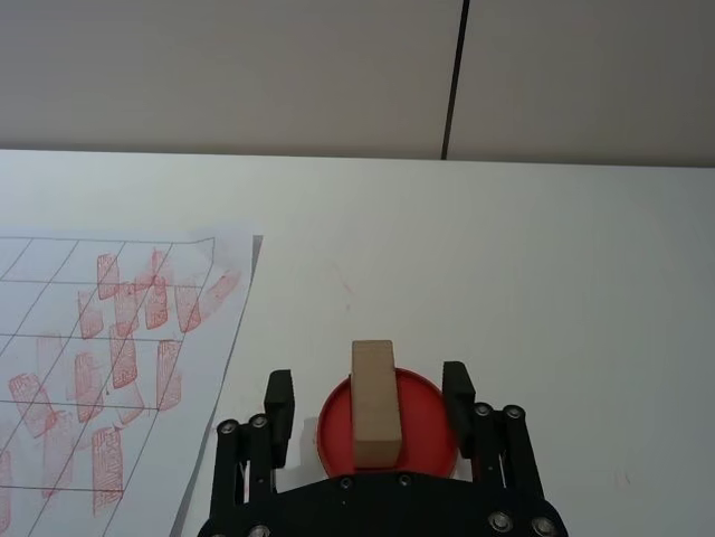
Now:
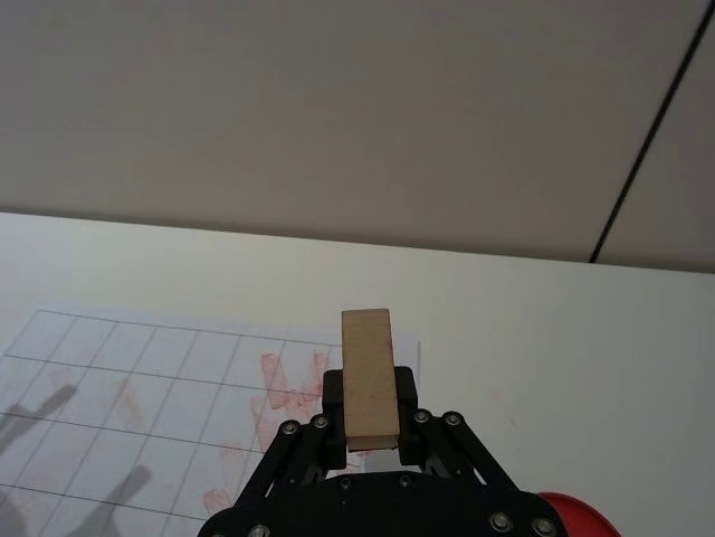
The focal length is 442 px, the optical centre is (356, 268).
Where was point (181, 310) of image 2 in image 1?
[17, 221]
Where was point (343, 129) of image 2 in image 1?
[175, 23]
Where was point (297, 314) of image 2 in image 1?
[142, 219]
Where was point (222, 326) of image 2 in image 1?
[61, 232]
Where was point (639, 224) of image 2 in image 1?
[472, 117]
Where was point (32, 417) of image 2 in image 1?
out of view
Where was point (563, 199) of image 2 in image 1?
[398, 93]
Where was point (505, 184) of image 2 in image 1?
[341, 79]
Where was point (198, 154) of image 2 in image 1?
[33, 61]
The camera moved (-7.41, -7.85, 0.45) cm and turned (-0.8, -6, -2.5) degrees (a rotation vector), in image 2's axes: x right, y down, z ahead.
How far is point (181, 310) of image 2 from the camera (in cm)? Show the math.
In image 1: (17, 221)
Lens distortion: small
With the camera's turn undone = (17, 221) rotated by (0.8, 6, 2.5) degrees = (87, 205)
Parallax in y = 205 - 310 = -105 px
Pixels from centre = 205 - 268 = -63 px
Depth = (focal length × move down - pixels from centre × move ahead) / parallax = (442 × (-7.85) - (-63) × 0.45) / (-105) = (-3469.7 - (-28.35)) / (-105) = -3441.35 / (-105) = 32.8 cm
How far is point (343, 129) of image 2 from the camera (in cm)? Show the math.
In image 1: (175, 23)
Lens distortion: small
With the camera's turn undone = (175, 23) rotated by (0.8, 6, 2.5) degrees = (236, 17)
Parallax in y = 17 - 129 = -112 px
Pixels from centre = 17 - 268 = -251 px
Depth = (focal length × move down - pixels from centre × move ahead) / parallax = (442 × (-7.85) - (-251) × 0.45) / (-112) = (-3469.7 - (-112.95)) / (-112) = -3356.75 / (-112) = 30.0 cm
